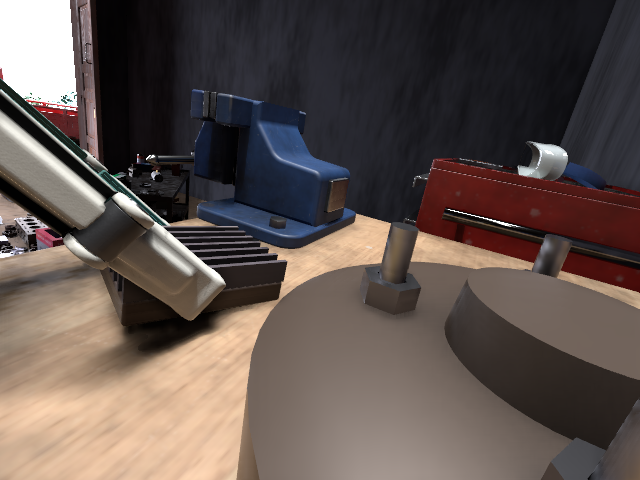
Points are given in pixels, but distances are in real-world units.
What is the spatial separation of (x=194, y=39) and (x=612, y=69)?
11.171 feet

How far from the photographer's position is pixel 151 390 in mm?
132

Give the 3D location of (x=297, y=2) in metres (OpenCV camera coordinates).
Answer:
(-0.188, -1.989, 2.733)

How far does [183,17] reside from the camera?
329.9 centimetres

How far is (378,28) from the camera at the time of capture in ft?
8.173

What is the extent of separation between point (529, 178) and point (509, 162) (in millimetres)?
2041

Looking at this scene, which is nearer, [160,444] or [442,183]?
[160,444]

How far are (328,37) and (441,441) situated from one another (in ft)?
10.240

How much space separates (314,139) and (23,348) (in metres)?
2.950

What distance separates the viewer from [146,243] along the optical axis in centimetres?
12.9

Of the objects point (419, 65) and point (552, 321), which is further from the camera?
point (419, 65)

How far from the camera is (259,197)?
0.352 metres

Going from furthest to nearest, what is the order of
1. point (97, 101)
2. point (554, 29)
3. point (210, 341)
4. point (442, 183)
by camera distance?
point (97, 101)
point (554, 29)
point (442, 183)
point (210, 341)

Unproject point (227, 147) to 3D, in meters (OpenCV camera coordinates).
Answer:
(-0.104, -0.104, 0.365)

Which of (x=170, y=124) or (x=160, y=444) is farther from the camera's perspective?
(x=170, y=124)

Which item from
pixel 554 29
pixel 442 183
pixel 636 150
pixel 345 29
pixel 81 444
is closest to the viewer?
pixel 81 444

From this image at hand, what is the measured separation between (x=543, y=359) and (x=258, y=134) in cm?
31.7

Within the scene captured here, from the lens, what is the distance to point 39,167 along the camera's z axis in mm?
103

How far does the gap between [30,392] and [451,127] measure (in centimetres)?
268.2

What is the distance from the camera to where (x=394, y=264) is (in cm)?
10.4

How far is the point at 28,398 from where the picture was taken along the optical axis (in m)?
0.120

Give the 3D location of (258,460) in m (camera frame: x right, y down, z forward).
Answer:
(-0.011, 0.041, 0.061)

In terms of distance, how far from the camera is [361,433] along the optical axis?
61mm
